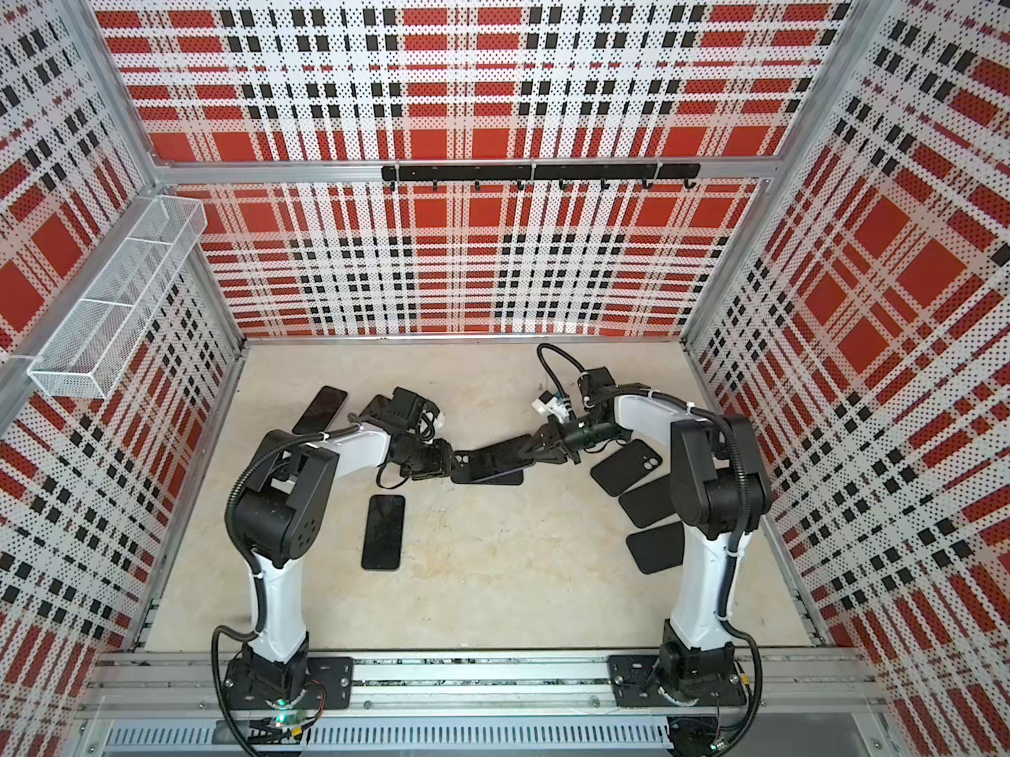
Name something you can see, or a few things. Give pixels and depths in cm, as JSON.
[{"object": "black smartphone", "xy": [382, 550], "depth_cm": 88.3}, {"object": "white wire mesh shelf", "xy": [85, 357], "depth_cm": 69.2}, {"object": "black smartphone", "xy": [328, 401], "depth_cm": 111.7}, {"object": "aluminium front rail", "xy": [447, 701], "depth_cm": 74.1}]
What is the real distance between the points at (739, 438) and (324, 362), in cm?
91.8
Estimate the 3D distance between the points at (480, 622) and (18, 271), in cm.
86.0
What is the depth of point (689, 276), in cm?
113.2
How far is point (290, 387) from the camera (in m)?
1.147
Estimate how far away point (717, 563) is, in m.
0.586
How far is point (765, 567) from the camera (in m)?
0.881
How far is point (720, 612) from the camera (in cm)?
60.9
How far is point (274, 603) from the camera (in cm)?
58.0
